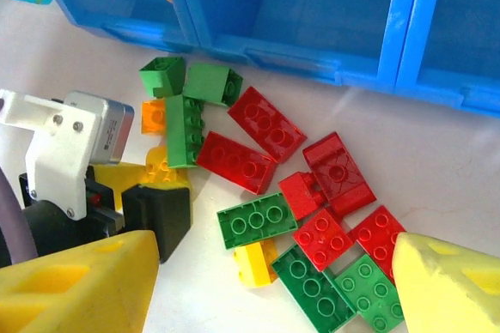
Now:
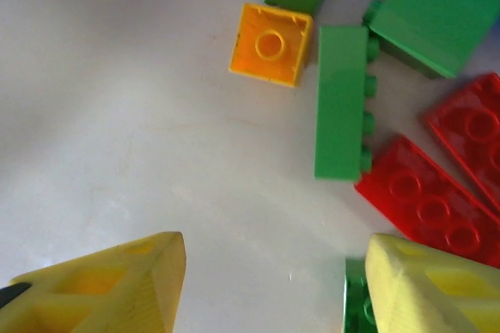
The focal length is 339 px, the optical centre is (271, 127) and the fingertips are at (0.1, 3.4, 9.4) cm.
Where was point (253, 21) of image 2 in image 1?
[146, 108]
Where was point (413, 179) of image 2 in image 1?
[220, 149]
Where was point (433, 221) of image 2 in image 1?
[234, 166]
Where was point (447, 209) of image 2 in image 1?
[238, 158]
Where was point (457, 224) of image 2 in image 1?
[245, 163]
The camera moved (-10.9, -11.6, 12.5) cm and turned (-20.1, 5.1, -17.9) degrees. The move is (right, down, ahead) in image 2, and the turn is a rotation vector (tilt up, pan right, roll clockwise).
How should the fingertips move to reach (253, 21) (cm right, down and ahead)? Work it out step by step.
Same point in image 1: (146, 108)
Lens distortion: small
With the camera's turn undone = (146, 108) rotated by (20.1, -5.1, 17.9) degrees = (129, -71)
Shift in x = 129 - 253 = -124 px
Pixels from centre = 129 - 271 = -142 px
Depth = (focal length · move right - pixels from centre · move ahead) / shift = (339 · (-10.9) - (-142) · 12.5) / (-124) = (-3695.1 - (-1775)) / (-124) = -1920.1 / (-124) = 15.5 cm
Right of the camera = (x - centre x) · depth / focal length = (253 - 271) · 15.5 / 339 = -0.8 cm
Down from the camera = (y - centre y) · depth / focal length = (21 - 127) · 15.5 / 339 = -4.8 cm
From the fingertips = (right, down, depth) - fingertips = (-0.8, -4.8, 15.5) - (0.1, 3.4, 9.4) = (-0.9, -8.2, 6.1) cm
Between the fingers? no
